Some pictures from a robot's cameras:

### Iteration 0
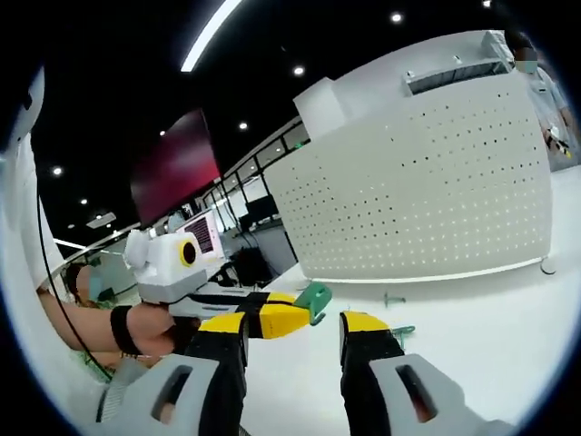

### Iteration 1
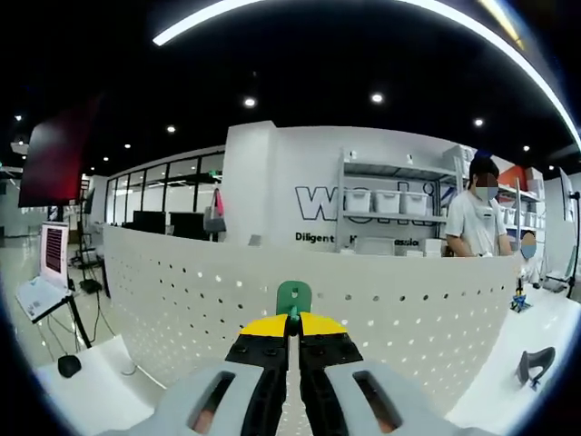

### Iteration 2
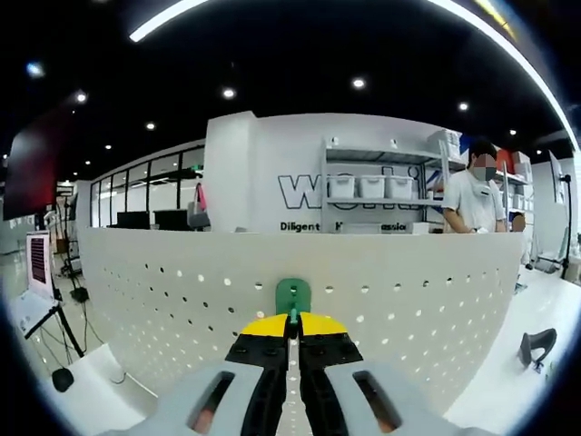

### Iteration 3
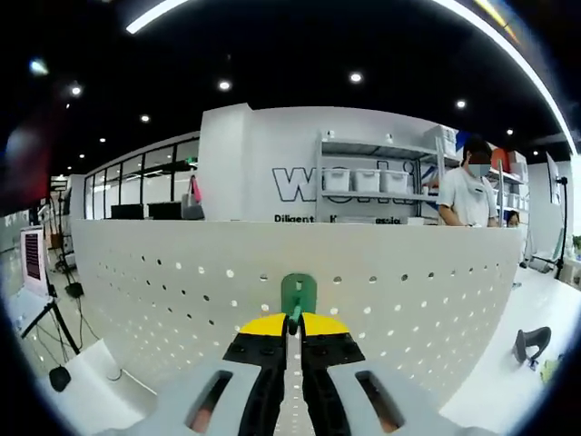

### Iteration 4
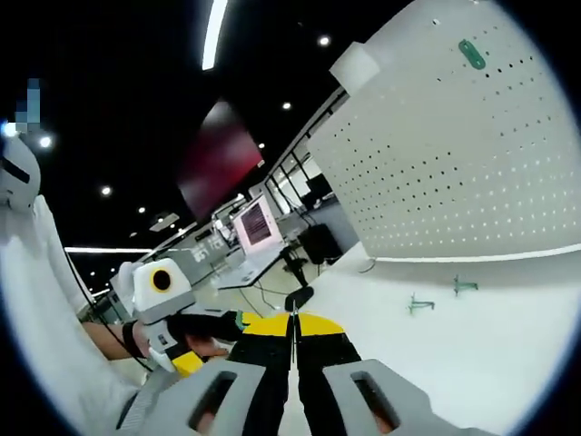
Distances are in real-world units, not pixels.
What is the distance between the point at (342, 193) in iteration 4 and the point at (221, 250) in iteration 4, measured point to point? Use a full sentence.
Going straight from the point at (342, 193) in iteration 4 to the point at (221, 250) in iteration 4 covers 559.2 centimetres.
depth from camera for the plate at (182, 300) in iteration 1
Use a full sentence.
The picture puts the plate at (182, 300) in iteration 1 at a depth of 19.9 centimetres.
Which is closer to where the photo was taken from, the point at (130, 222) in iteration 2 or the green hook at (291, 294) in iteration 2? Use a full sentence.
Of the point at (130, 222) in iteration 2 and the green hook at (291, 294) in iteration 2, the lower depth value goes to the green hook at (291, 294) in iteration 2.
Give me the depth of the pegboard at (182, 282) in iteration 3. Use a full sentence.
The depth of the pegboard at (182, 282) in iteration 3 is 14.2 centimetres.
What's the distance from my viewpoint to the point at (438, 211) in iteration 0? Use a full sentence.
Relative to the camera, the point at (438, 211) in iteration 0 sits at a depth of 28.9 centimetres.
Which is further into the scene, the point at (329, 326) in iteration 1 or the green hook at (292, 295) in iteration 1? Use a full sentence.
Looking at the point at (329, 326) in iteration 1 and the green hook at (292, 295) in iteration 1, the one further back is the green hook at (292, 295) in iteration 1.
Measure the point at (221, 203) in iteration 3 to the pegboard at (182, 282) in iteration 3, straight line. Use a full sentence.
The vector from the point at (221, 203) in iteration 3 to the pegboard at (182, 282) in iteration 3 has a length of 240.8 centimetres.
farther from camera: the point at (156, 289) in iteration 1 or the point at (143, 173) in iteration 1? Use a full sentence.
Between the point at (156, 289) in iteration 1 and the point at (143, 173) in iteration 1, the more distant from the lens is the point at (143, 173) in iteration 1.
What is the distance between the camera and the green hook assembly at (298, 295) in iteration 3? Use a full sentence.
The distance from the camera to the green hook assembly at (298, 295) in iteration 3 comes out to 12.8 centimetres.
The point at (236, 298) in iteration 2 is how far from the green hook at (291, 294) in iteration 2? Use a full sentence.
The direct distance between the green hook at (291, 294) in iteration 2 and the point at (236, 298) in iteration 2 works out to 4.7 centimetres.
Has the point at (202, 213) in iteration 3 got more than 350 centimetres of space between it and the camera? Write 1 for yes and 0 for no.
0
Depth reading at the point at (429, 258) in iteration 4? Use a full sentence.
The distance between the lens and the point at (429, 258) in iteration 4 is 34.1 centimetres.
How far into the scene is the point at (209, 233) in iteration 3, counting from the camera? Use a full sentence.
Measured from the camera, the point at (209, 233) in iteration 3 is 13.3 centimetres away.
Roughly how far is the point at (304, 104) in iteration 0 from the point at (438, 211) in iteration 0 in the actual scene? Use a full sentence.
The distance from the point at (304, 104) in iteration 0 to the point at (438, 211) in iteration 0 is 298.9 centimetres.
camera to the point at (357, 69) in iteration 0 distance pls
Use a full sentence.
The depth at the point at (357, 69) in iteration 0 is 207.8 centimetres.
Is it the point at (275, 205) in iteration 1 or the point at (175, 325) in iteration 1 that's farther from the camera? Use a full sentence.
Seen from the camera, of the point at (275, 205) in iteration 1 and the point at (175, 325) in iteration 1 the further one is the point at (275, 205) in iteration 1.
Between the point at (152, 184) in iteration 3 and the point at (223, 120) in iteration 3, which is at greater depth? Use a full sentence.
Of the point at (152, 184) in iteration 3 and the point at (223, 120) in iteration 3, the more distant from the viewpoint is the point at (152, 184) in iteration 3.
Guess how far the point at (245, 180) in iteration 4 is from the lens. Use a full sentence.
The picture puts the point at (245, 180) in iteration 4 at a depth of 70.4 centimetres.
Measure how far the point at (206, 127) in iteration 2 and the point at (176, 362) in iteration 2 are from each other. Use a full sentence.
A string stretched from the point at (206, 127) in iteration 2 to the point at (176, 362) in iteration 2 would measure 370.4 centimetres.
